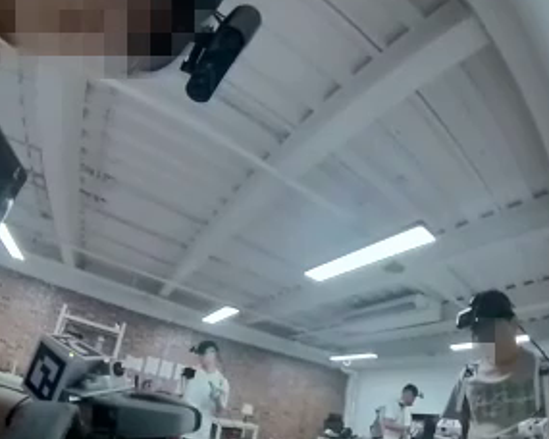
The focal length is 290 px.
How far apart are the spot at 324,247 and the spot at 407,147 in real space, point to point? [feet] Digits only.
4.8
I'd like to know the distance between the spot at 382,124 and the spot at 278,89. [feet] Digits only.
2.4
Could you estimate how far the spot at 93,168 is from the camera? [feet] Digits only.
8.8
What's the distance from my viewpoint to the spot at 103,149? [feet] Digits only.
8.3
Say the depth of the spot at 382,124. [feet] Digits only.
6.6
